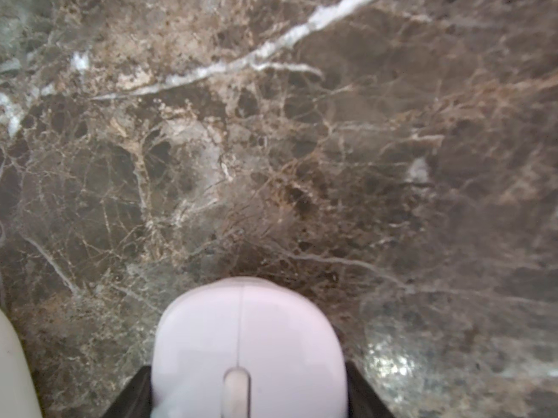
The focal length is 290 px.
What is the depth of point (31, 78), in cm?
12.8
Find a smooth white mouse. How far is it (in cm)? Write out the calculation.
Position in the image: (271, 369)
Endpoints: (151, 376), (345, 376)
Span in pixels = 345 - 151 = 194 px
True span: about 5.4 cm
Depth = focal length * true span / span in pixels = 290 * 5.4 / 194 = 8.1 cm
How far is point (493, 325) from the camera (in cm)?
10.0
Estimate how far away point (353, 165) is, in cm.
10.4
